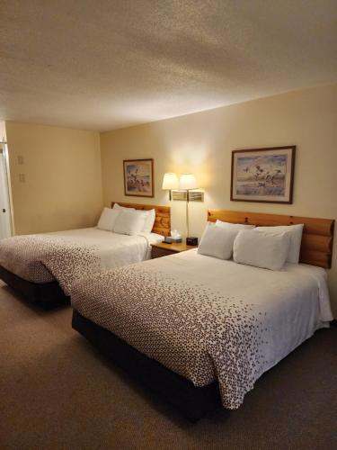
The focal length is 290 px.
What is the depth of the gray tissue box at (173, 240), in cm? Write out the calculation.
Edge pixels: (164, 239), (182, 239)
True size ~ 26.0 cm
Apparent size = 182 - 164 = 18 px
Distance from the camera = focal length * true size / apparent size = 290 * 26.0 / 18 = 418.9 cm
